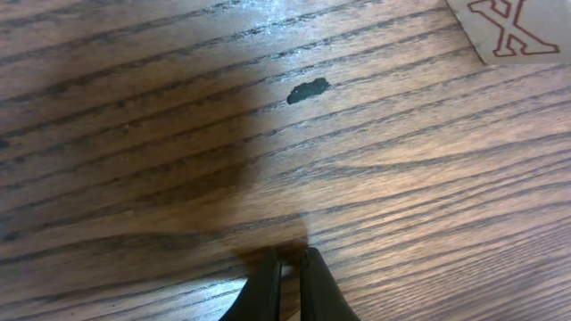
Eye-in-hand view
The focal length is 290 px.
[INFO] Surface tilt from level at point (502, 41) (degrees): 90
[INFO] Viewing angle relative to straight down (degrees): 21
